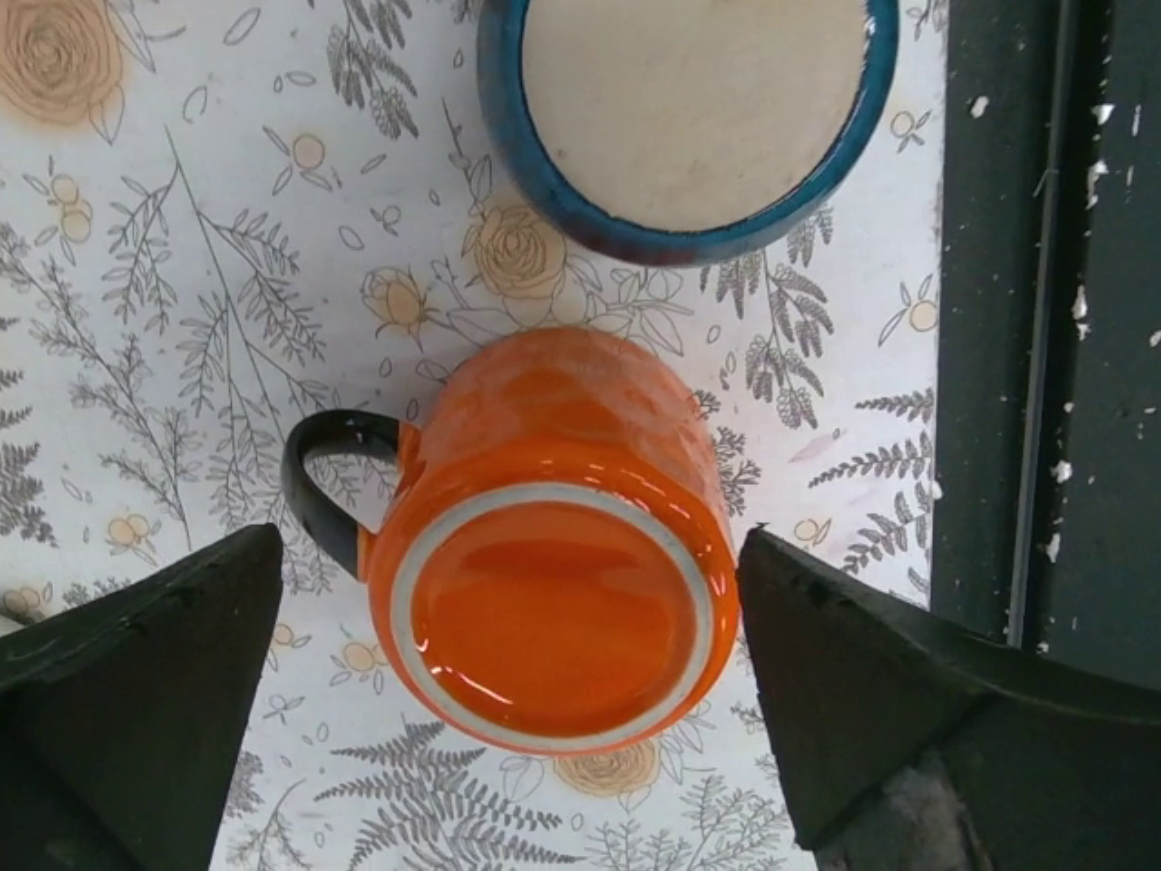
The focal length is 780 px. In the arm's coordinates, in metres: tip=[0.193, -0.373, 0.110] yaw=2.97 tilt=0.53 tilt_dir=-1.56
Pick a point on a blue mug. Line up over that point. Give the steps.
Blue mug: at (615, 231)
Where the gripper would land: (510, 518)
Error right in the image ≈ 0.019 m
Error up in the image ≈ 0.055 m
Image right, in the arm's axes = (cos(yaw), sin(yaw)) = (cos(2.97), sin(2.97)) = (-0.985, 0.171)
Image up, in the arm's axes = (-sin(yaw), cos(yaw)) = (-0.171, -0.985)
Move = error right × image right + error up × image up = 0.019 × (-0.985, 0.171) + 0.055 × (-0.171, -0.985) = (-0.028, -0.051) m
Goal = tip + move = (0.193, -0.373) + (-0.028, -0.051) = (0.165, -0.424) m
Length of the move = √((-0.028)² + (-0.051)²) = 0.058 m
Lined up before the move (within 0.02 m)? 0.058 ≥ 0.02, so no
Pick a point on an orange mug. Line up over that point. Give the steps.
Orange mug: at (546, 563)
Where the gripper would land: (510, 518)
Error right in the image ≈ 0.007 m
Error up in the image ≈ -0.012 m
Image right, in the arm's axes = (cos(yaw), sin(yaw)) = (cos(2.97), sin(2.97)) = (-0.985, 0.171)
Image up, in the arm's axes = (-sin(yaw), cos(yaw)) = (-0.171, -0.985)
Move = error right × image right + error up × image up = 0.007 × (-0.985, 0.171) + (-0.012) × (-0.171, -0.985) = (-0.005, 0.013) m
Goal = tip + move = (0.193, -0.373) + (-0.005, 0.013) = (0.188, -0.360) m
Length of the move = √((-0.005)² + 0.013²) = 0.014 m
Lined up before the move (within 0.02 m)? 0.014 < 0.02, so yes
